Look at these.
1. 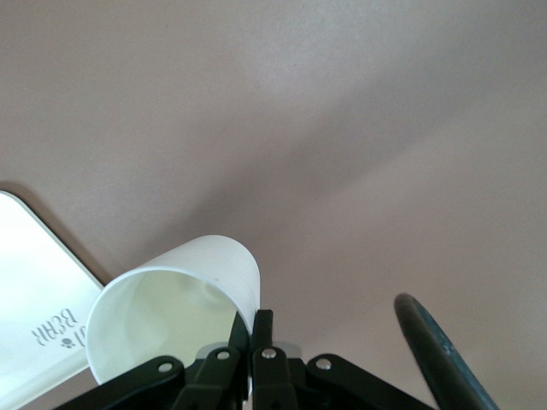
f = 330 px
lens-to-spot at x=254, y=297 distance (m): 0.17
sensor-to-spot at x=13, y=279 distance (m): 0.36
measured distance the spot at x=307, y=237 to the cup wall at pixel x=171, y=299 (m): 0.17
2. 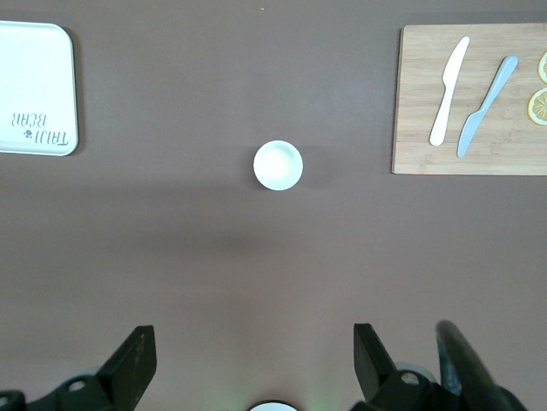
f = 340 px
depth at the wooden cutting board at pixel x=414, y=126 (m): 0.56
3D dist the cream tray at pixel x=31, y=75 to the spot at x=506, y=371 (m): 1.05
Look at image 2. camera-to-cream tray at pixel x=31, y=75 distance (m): 0.59
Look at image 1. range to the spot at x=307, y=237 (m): 0.34
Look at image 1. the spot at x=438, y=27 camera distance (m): 0.28
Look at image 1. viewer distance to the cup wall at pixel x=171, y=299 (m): 0.21
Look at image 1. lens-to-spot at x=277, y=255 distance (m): 0.35
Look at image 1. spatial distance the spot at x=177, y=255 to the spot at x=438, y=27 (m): 0.28
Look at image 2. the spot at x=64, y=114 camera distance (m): 0.60
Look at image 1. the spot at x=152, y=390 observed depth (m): 0.10
